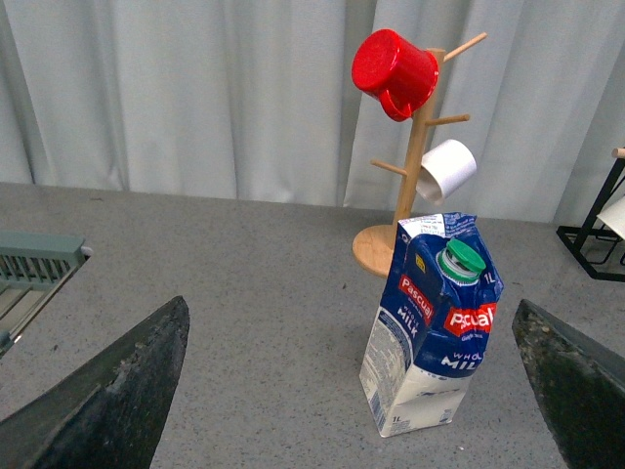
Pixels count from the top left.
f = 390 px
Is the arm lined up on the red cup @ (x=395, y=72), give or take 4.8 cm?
no
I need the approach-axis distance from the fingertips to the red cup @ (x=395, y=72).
34.9 cm
